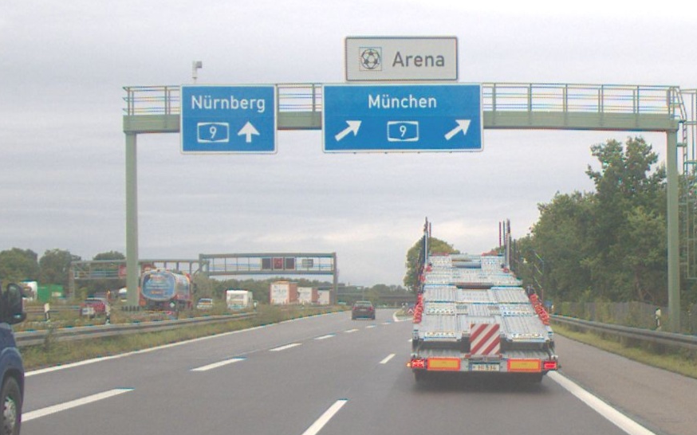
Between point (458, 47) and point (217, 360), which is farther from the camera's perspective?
point (458, 47)

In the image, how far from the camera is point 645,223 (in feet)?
244

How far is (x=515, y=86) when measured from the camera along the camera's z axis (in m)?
45.3

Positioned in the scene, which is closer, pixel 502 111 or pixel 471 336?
pixel 471 336

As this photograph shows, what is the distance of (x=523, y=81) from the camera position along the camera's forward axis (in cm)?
4461

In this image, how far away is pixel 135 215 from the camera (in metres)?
44.9

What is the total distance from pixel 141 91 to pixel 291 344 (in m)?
10.1

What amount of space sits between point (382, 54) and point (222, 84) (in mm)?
5549

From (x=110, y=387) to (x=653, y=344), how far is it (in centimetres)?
1919

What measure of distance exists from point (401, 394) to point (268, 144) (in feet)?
80.6

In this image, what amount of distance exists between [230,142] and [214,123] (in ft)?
2.73

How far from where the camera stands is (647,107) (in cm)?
4512

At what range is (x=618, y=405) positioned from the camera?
1858 cm

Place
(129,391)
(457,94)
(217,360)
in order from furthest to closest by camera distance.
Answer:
(457,94)
(217,360)
(129,391)

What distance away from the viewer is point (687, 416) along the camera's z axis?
55.6ft

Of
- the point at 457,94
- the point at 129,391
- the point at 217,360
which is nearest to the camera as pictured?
the point at 129,391

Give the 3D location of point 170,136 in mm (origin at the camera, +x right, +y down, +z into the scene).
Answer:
(-6051, -2613, 44940)

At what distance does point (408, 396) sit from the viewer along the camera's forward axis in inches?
786

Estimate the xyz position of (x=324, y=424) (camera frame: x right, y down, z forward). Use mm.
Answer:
(-292, 2394, 15602)

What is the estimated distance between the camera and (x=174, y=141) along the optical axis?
4454 cm

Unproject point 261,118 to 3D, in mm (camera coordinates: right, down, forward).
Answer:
(-2931, -3208, 44631)

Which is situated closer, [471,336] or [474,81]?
[471,336]

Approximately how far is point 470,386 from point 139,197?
26.1m
